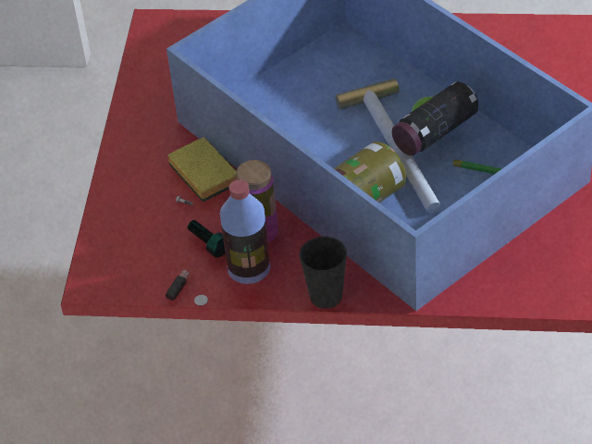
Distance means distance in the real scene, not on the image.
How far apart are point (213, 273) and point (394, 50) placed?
0.596 meters

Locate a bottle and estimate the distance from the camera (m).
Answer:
[244,235], 2.488 m

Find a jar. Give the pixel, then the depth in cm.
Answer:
[435,118], 265.5 cm

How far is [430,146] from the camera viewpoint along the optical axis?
275.3 centimetres

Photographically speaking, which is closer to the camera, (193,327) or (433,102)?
(433,102)

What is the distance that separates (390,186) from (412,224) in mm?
71

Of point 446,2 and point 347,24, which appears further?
point 446,2

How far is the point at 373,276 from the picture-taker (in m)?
2.564

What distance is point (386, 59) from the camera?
2911 mm

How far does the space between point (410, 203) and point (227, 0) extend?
1.704 m

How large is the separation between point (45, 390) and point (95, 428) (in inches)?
6.04

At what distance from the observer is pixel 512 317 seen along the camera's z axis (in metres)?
2.491

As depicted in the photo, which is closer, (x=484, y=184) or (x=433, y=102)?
(x=484, y=184)

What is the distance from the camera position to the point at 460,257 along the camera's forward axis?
2515 millimetres

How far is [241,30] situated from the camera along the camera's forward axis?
2.806 meters

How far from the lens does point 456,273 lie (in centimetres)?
253.4

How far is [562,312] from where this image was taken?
2493 mm

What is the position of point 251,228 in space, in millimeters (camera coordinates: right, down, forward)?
(-69, 9, 2480)

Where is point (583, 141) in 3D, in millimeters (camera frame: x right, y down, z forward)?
(459, -128, 2585)
